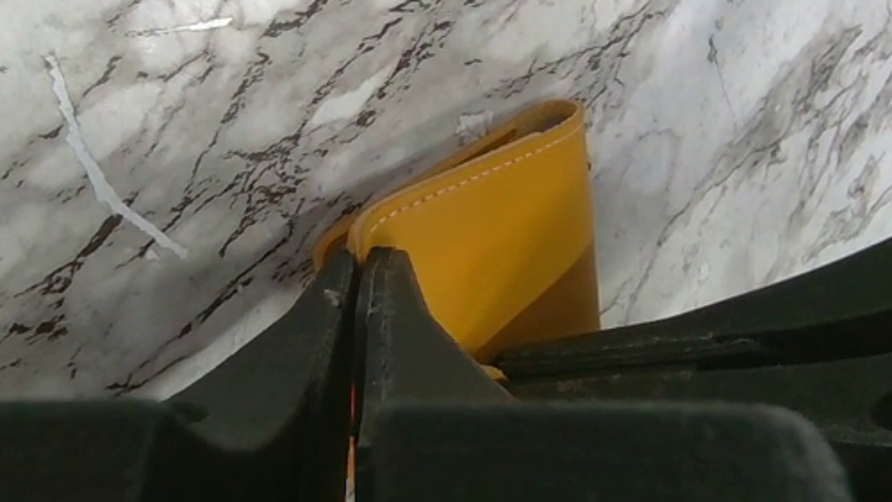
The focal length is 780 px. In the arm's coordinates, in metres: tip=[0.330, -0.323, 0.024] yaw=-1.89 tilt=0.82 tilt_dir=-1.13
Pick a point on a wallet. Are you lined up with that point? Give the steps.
Wallet: at (489, 217)
Where the gripper would land if lowered straight down: (324, 242)
Offset right in the image ≈ 0.032 m
Offset up in the image ≈ 0.001 m
Image right, in the arm's axes = (cos(yaw), sin(yaw)) = (cos(-1.89), sin(-1.89)) = (-0.314, -0.949)
Image up, in the arm's axes = (-sin(yaw), cos(yaw)) = (0.949, -0.314)
Move = offset right × image right + offset up × image up = 0.032 × (-0.314, -0.949) + 0.001 × (0.949, -0.314) = (-0.009, -0.031) m
New position = tip + move = (0.330, -0.323) + (-0.009, -0.031) = (0.321, -0.354) m
Length of the move = √((-0.009)² + (-0.031)²) = 0.032 m
Lined up (within 0.02 m)? 0.032 ≥ 0.02, so no
